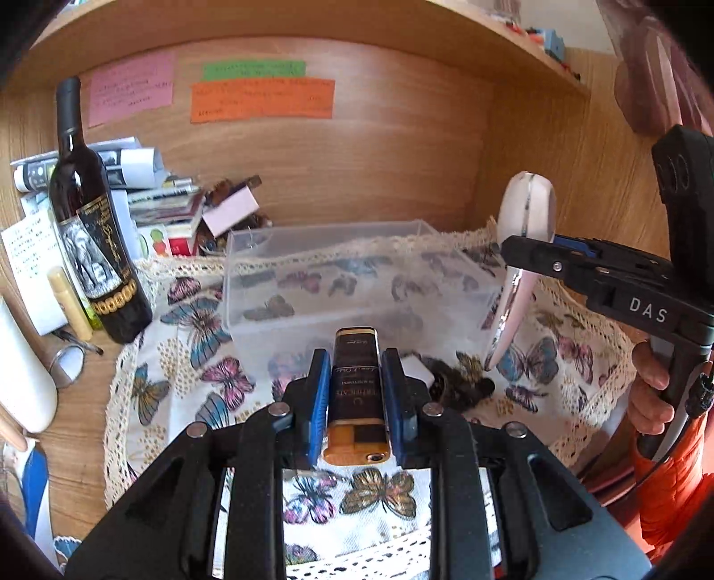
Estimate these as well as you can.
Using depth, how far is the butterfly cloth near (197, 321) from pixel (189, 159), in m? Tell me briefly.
The butterfly cloth near (197, 321) and pixel (189, 159) are 0.236 m apart.
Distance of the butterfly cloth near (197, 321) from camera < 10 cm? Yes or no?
No
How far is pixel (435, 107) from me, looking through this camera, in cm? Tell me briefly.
Measured from the camera, pixel (435, 107) is 38.6 cm away.
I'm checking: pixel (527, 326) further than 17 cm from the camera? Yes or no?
Yes
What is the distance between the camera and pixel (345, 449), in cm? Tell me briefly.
The distance between the lens and pixel (345, 449) is 8.3 cm.
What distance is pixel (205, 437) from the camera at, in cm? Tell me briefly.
The distance between the lens and pixel (205, 437) is 6.1 cm.
